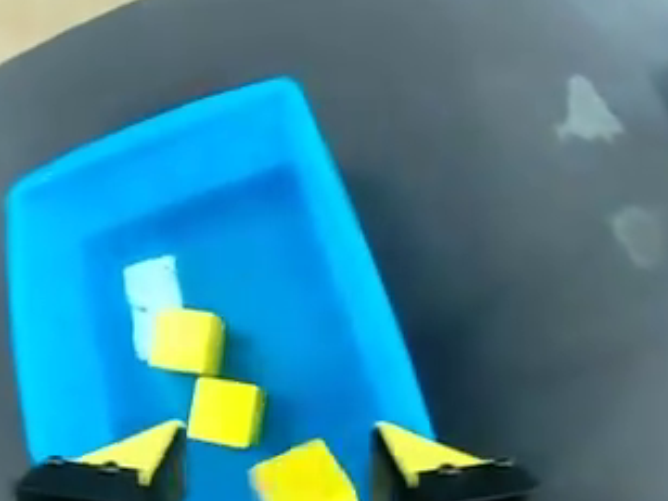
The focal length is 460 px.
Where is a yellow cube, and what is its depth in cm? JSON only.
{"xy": [224, 410], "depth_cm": 20.6}
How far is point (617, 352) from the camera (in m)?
0.217
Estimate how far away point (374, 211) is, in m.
0.268
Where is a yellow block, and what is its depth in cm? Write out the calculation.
Pixel: (185, 343)
Edge pixels: (183, 372), (192, 310)
Apparent span = √((192 − 183)² + (372 − 310)²) = 63 px
Physical span ≈ 3.1 cm
Depth = focal length × physical span / apparent span = 460 × 3.1 / 63 = 22.6 cm
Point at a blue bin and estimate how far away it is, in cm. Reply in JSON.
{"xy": [220, 191], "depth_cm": 28.0}
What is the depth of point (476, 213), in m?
0.258
